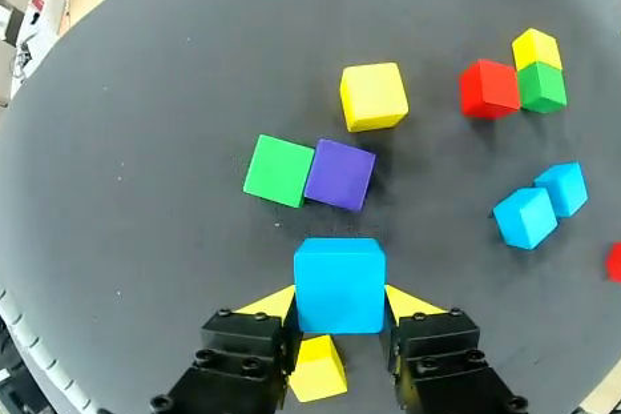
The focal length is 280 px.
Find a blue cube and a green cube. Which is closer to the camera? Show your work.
Blue cube: pixel (339, 273), depth ≈ 8.4 cm
Green cube: pixel (278, 171), depth ≈ 13.4 cm
Depths: 8.4 < 13.4
Closer: blue cube
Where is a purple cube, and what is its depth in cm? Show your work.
Position in the image: (339, 173)
Edges: (331, 203), (347, 146)
Span in the image = √((347 - 331)² + (203 - 146)²) = 59 px
Physical span ≈ 2.9 cm
Depth = focal length · physical span / span in the image = 280 · 2.9 / 59 = 13.8 cm
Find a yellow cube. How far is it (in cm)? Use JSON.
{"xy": [372, 93], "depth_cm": 14.0}
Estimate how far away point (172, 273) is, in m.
0.154
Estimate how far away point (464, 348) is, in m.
0.064
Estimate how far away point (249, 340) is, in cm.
6.0
